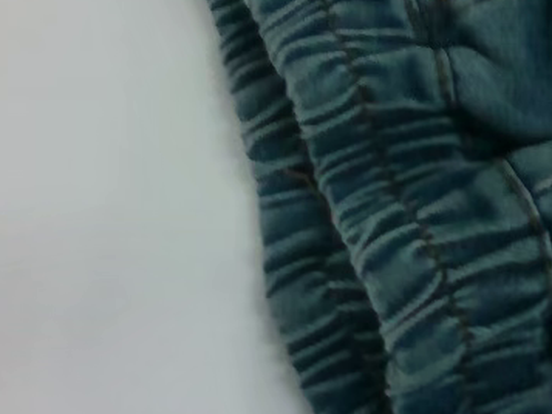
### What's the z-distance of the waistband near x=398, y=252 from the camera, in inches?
about 8.6 inches

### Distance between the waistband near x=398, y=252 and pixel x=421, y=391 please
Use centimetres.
about 3.2 centimetres

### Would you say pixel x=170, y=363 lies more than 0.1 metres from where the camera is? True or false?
true

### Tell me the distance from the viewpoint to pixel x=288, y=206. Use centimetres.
about 24.2 centimetres

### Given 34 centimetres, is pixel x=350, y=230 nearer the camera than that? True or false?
true

